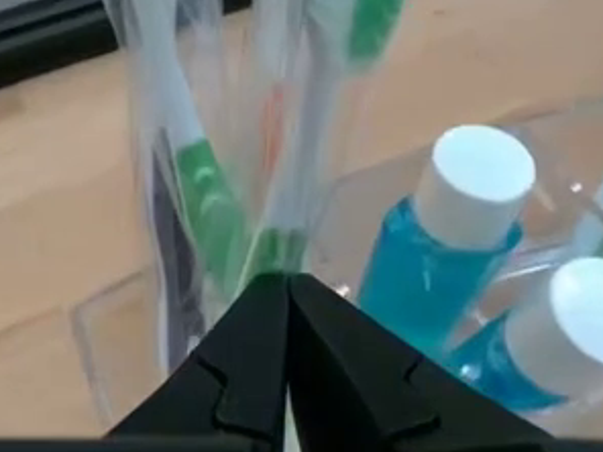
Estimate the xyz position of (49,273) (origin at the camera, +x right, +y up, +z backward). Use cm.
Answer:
(-9.0, -1.7, -22.9)

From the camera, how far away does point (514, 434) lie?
0.202 feet

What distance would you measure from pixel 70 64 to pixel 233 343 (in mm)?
241

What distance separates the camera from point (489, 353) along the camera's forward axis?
14.9cm

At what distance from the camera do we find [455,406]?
0.067 metres

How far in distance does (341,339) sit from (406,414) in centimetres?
1.8

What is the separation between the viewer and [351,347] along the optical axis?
8.0 cm

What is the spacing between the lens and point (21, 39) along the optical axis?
10.69 inches

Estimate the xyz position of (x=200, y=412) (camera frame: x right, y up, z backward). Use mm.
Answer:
(-10, -18, -63)

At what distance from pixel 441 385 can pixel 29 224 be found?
204mm

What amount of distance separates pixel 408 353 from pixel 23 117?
23.3 centimetres

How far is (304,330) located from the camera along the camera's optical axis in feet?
0.294

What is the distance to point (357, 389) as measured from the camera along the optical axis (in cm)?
7.0

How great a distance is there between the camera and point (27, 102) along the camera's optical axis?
0.881 feet

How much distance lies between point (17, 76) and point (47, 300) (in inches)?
4.40

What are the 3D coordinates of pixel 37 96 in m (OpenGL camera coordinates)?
(-0.114, 0.056, -0.271)

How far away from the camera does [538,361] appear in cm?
13.5
